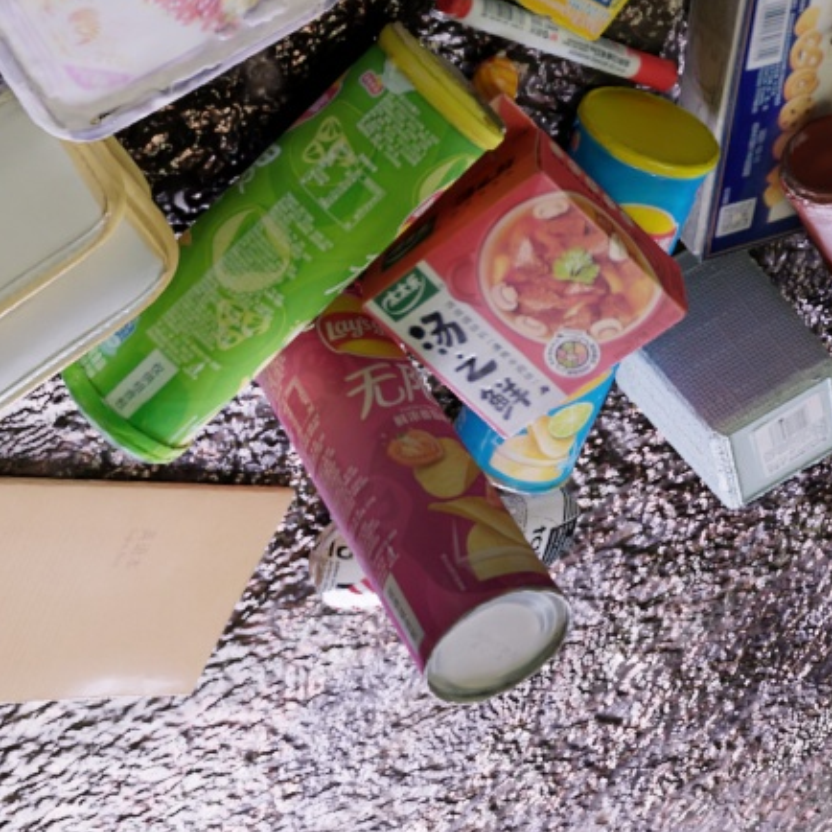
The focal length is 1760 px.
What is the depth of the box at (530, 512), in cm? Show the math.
Edge pixels: (309, 577), (576, 524)
True size across the line of sight ≈ 15.2 cm
Size in the image = √((576 - 309)² + (577 - 524)²) = 272 px
Distance from the camera = focal length · true size / size in the image = 1760 · 15.2 / 272 = 98.4 cm
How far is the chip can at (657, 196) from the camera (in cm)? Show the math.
Edge pixels: (665, 98), (488, 476)
True size across the line of sight ≈ 21.1 cm
Size in the image = √((665 - 488)² + (476 - 98)²) = 417 px
Distance from the camera = focal length · true size / size in the image = 1760 · 21.1 / 417 = 89.1 cm
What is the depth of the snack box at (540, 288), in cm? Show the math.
Edge pixels: (433, 203), (607, 375)
True size across the line of sight ≈ 11.3 cm
Size in the image = √((607 - 433)² + (375 - 203)²) = 245 px
Distance from the camera = focal length · true size / size in the image = 1760 · 11.3 / 245 = 81.2 cm
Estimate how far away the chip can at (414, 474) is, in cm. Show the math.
Edge pixels: (303, 331), (521, 681)
True size across the line of sight ≈ 18.5 cm
Size in the image = √((521 - 303)² + (681 - 331)²) = 412 px
Distance from the camera = focal length · true size / size in the image = 1760 · 18.5 / 412 = 79.0 cm
